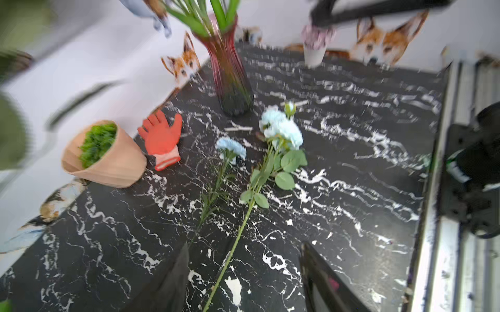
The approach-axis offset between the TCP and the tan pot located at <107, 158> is 25.9 centimeters.
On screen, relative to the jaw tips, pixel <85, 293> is lower.
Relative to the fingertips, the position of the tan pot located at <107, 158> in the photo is higher.
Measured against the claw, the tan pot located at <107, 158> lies left.
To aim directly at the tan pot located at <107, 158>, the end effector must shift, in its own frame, down.
